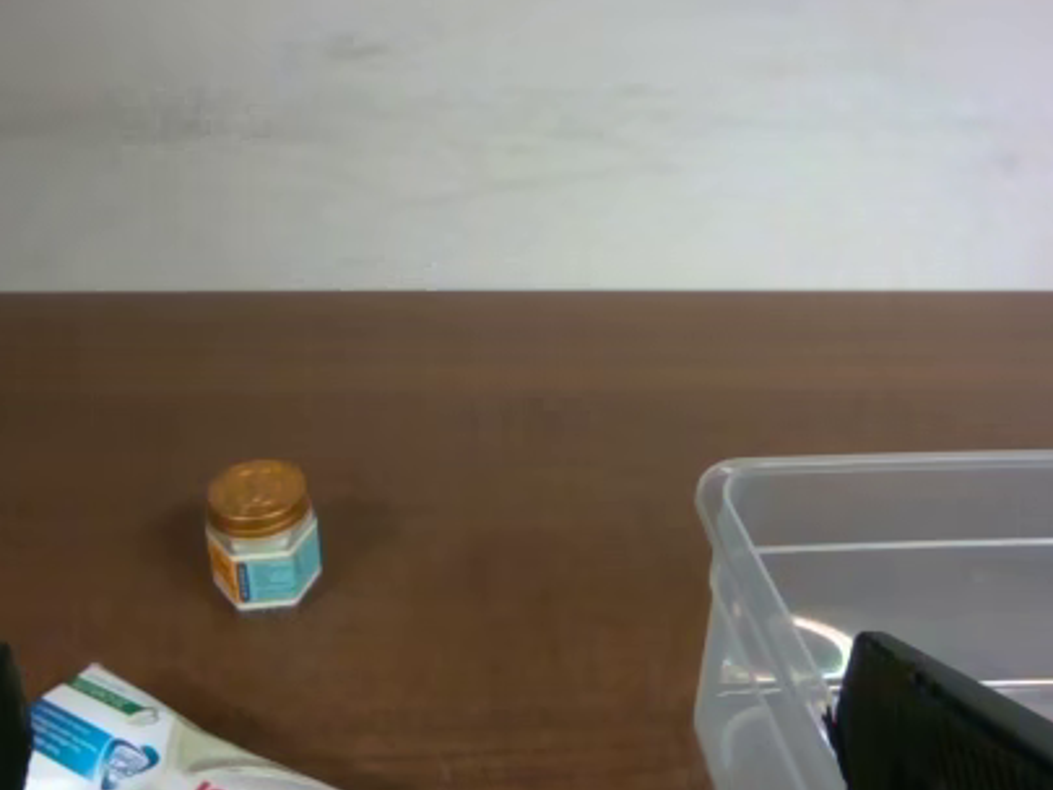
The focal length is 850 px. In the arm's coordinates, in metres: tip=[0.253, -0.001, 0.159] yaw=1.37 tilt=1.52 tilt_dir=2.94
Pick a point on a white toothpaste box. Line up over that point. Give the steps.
White toothpaste box: at (144, 786)
Spot straight below the gripper: below the picture
Error right in the picture ≈ -0.082 m
Error up in the picture ≈ 0.087 m
Picture right, in the arm's axes = (cos(yaw), sin(yaw)) = (cos(1.37), sin(1.37)) = (0.199, 0.980)
Picture up, in the arm's axes = (-sin(yaw), cos(yaw)) = (-0.980, 0.199)
Move = error right × picture right + error up × picture up = -0.082 × (0.199, 0.980) + 0.087 × (-0.980, 0.199) = (-0.102, -0.063) m
Target = tip + move = (0.253, -0.001) + (-0.102, -0.063) = (0.151, -0.064) m
Distance to move = √((-0.102)² + (-0.063)²) = 0.120 m
Lined up before the move (within 0.02 m)? 0.120 ≥ 0.02, so no
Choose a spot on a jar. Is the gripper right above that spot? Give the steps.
Jar: at (261, 515)
Spot straight below the gripper: below the picture
Error right in the picture ≈ -0.067 m
Error up in the picture ≈ 0.193 m
Picture right, in the arm's axes = (cos(yaw), sin(yaw)) = (cos(1.37), sin(1.37)) = (0.199, 0.980)
Picture up, in the arm's axes = (-sin(yaw), cos(yaw)) = (-0.980, 0.199)
Move = error right × picture right + error up × picture up = -0.067 × (0.199, 0.980) + 0.193 × (-0.980, 0.199) = (-0.202, -0.027) m
Target = tip + move = (0.253, -0.001) + (-0.202, -0.027) = (0.051, -0.028) m
Distance to move = √((-0.202)² + (-0.027)²) = 0.204 m
Lined up (within 0.02 m)? 0.204 ≥ 0.02, so no
